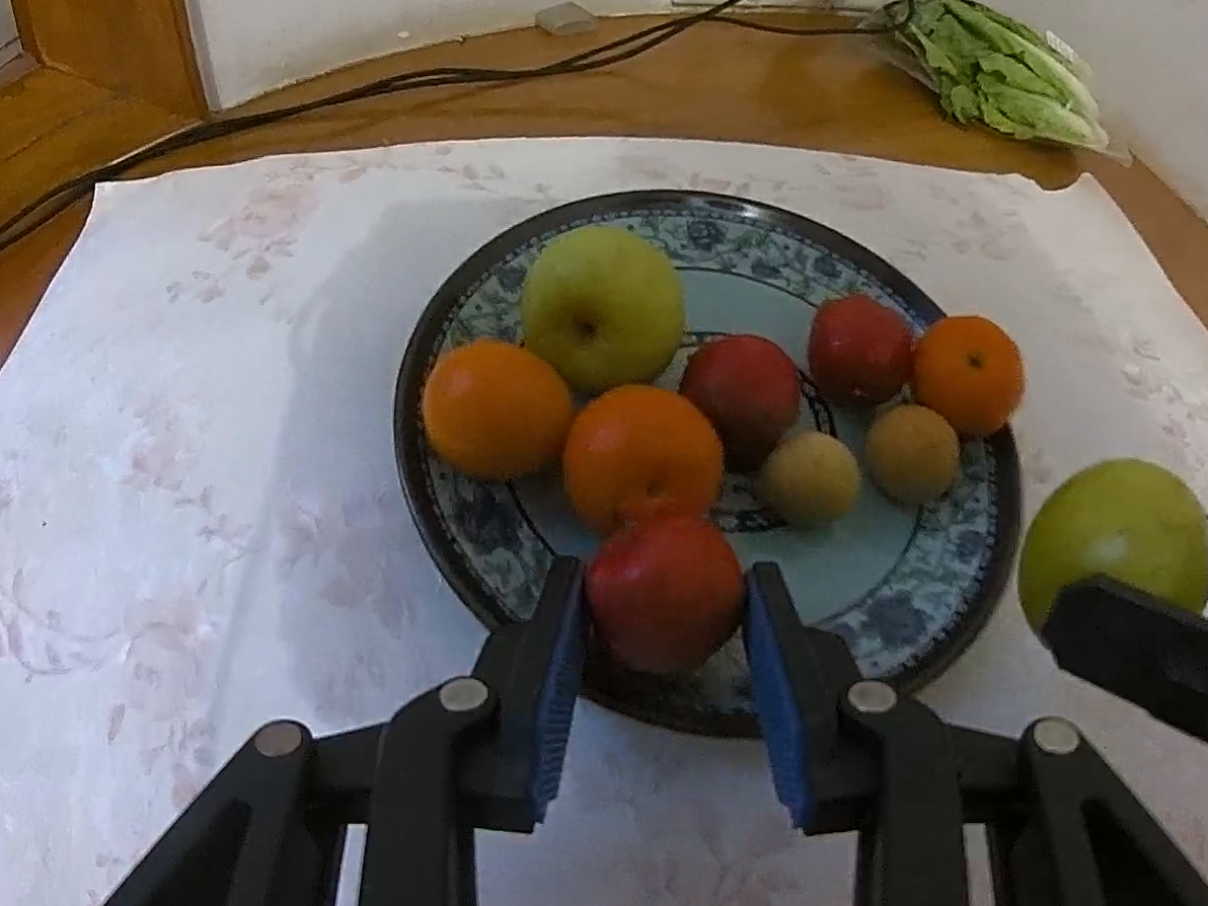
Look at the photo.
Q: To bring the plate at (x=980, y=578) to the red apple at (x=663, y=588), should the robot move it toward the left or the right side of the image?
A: left
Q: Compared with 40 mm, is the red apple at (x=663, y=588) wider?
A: no
